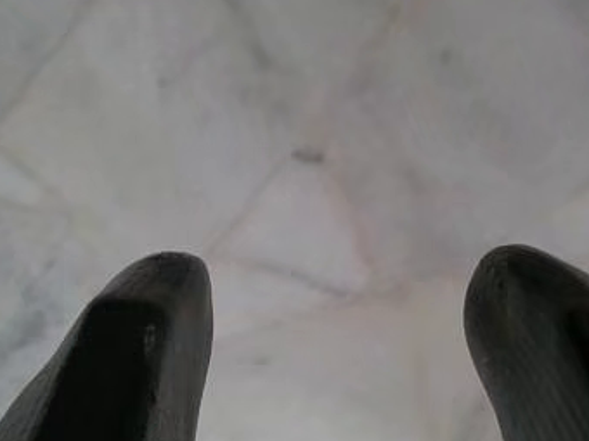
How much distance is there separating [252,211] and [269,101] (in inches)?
5.16

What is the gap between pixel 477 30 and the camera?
794 millimetres

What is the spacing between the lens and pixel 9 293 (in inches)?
32.54

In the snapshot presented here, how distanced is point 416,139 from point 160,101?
0.990ft

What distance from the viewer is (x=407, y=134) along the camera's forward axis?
2.513 feet

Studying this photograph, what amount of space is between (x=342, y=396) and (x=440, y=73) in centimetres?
36.6

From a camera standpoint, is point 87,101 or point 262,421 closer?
point 262,421

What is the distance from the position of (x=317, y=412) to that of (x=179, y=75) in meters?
0.42

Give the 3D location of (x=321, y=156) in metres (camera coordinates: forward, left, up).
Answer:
(0.778, -0.029, 0.069)

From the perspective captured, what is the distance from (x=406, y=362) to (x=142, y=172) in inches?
14.46

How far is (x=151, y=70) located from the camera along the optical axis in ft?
2.76

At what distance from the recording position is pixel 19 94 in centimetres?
86.7

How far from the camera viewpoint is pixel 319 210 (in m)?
0.76

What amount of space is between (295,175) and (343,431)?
0.28 metres

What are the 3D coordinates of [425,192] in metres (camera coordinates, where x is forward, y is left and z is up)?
(0.741, -0.137, 0.028)

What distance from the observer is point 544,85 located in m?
0.76

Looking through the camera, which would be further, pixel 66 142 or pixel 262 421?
pixel 66 142

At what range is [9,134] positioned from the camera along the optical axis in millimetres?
861

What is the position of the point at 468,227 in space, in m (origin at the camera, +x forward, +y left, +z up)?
(0.722, -0.177, -0.008)

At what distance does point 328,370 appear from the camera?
0.72 metres
